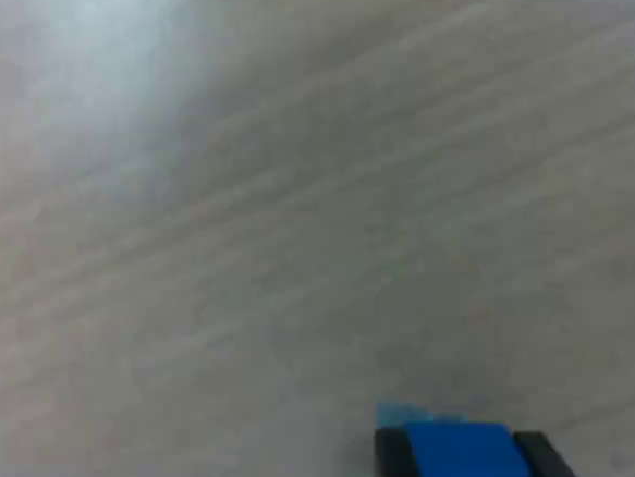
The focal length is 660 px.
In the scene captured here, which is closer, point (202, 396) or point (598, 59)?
point (598, 59)

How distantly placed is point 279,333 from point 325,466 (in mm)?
37

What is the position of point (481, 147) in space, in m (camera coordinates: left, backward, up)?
(-0.039, -0.159, 0.022)

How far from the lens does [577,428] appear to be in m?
0.17

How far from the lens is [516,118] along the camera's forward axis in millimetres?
157

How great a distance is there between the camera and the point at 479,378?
0.17m

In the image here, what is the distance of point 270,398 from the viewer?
0.567ft

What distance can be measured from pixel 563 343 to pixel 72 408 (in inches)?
5.00

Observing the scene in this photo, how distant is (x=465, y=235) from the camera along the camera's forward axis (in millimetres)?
162

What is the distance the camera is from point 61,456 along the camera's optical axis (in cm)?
18.0

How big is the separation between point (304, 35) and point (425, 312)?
73 mm

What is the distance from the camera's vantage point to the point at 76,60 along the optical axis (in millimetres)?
163

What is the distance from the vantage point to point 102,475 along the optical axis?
18.0 cm

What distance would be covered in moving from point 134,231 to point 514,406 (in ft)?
0.35

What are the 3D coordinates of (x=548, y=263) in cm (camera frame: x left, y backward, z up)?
(-5.6, -16.2, -0.6)

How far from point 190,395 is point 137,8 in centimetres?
9.7

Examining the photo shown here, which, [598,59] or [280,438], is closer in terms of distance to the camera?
[598,59]

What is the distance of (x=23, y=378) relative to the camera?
0.18 metres

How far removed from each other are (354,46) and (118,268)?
81mm

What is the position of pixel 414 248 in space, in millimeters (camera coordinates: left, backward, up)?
(-24, -164, -3)
